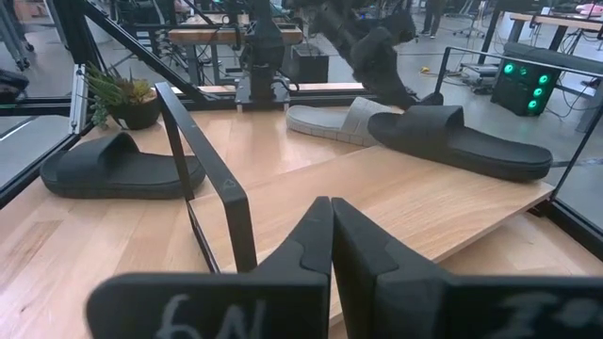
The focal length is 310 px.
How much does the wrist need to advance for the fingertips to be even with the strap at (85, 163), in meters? About 0.283 meters.
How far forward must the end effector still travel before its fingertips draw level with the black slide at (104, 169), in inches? About 11.2 inches.
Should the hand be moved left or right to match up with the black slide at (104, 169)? Left.
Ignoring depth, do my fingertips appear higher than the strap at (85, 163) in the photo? No.
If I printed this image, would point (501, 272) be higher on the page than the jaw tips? No.
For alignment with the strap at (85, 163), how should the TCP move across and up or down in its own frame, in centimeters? Left: 29.4 centimeters, then down: 7.9 centimeters.
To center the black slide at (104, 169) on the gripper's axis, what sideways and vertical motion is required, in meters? Left: 0.271 meters, then down: 0.088 meters.
